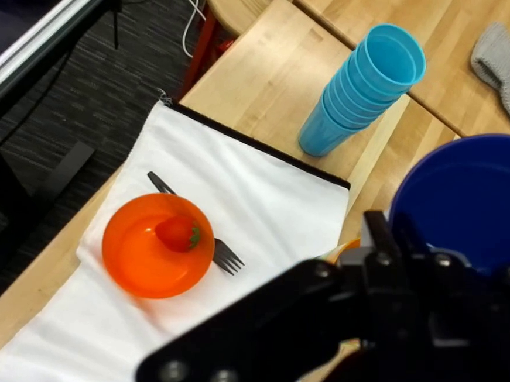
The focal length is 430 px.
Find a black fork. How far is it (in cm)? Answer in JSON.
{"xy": [225, 255], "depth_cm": 54.4}
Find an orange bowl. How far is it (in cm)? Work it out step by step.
Pixel: (136, 264)
Edge pixels: (119, 285), (196, 207)
Span in the image = sqrt((196 - 119)^2 + (285 - 207)^2) = 110 px
Real span ≈ 11.9 cm
Distance from the camera = focal length * real span / span in the image = 430 * 11.9 / 110 = 46.5 cm
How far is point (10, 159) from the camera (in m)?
1.318
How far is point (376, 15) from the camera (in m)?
0.782
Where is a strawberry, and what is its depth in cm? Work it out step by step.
Pixel: (174, 233)
Edge pixels: (162, 242), (196, 225)
Span in the image = sqrt((196 - 162)^2 + (242 - 225)^2) = 38 px
Real span ≈ 4.2 cm
Distance from the camera = focal length * real span / span in the image = 430 * 4.2 / 38 = 47.5 cm
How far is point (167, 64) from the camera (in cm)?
163.1
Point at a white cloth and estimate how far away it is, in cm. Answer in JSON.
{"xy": [277, 196], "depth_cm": 59.8}
